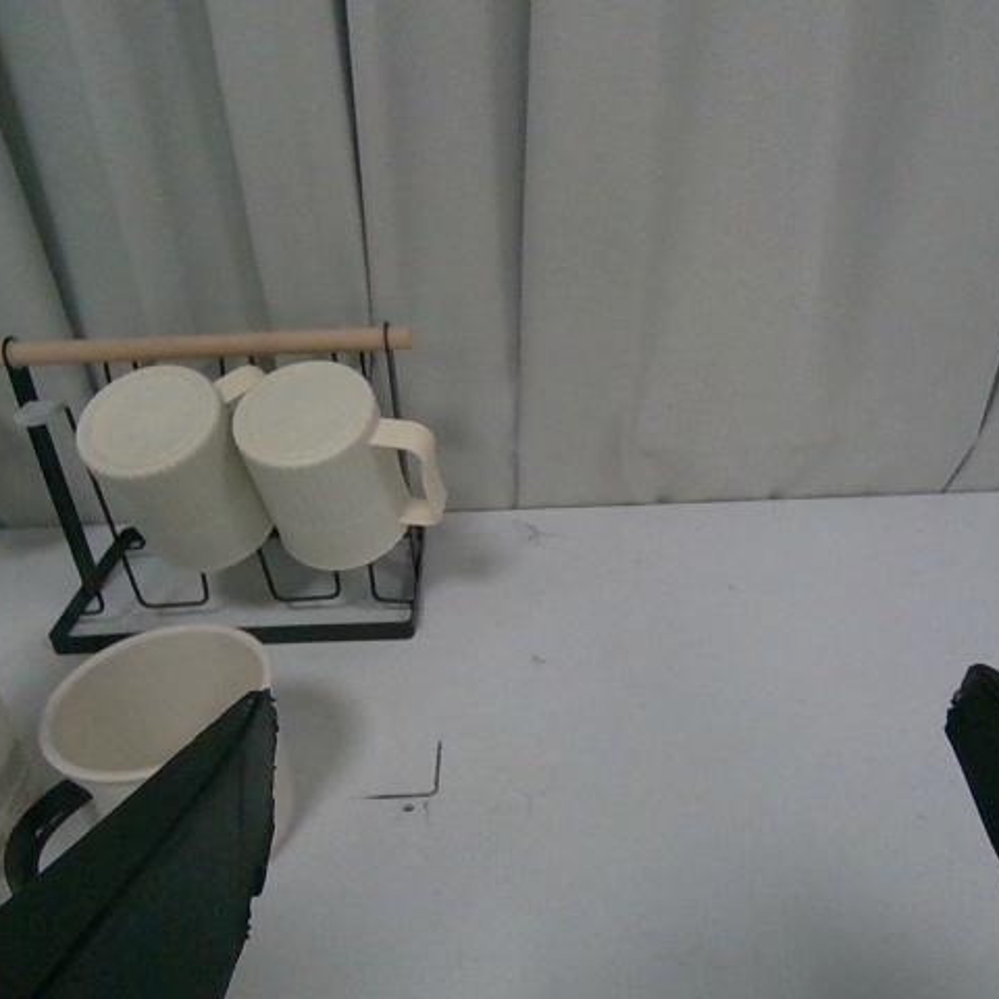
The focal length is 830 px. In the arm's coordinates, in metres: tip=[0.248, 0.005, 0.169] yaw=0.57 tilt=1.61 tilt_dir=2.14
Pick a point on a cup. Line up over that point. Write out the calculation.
Cup: at (315, 438)
Where the gripper would land: below the image
Offset right in the image ~ -0.112 m
Offset up in the image ~ 0.303 m
Image right, in the arm's axes = (cos(yaw), sin(yaw)) = (cos(0.57), sin(0.57)) = (0.842, 0.540)
Image up, in the arm's axes = (-sin(yaw), cos(yaw)) = (-0.540, 0.842)
Move = offset right * image right + offset up * image up = -0.112 * (0.842, 0.540) + 0.303 * (-0.540, 0.842) = (-0.258, 0.195) m
Target = tip + move = (0.248, 0.005) + (-0.258, 0.195) = (-0.010, 0.200) m
Length of the move = sqrt((-0.258)**2 + 0.195**2) = 0.323 m
Lined up already (within 0.02 m)? 0.323 >= 0.02, so no
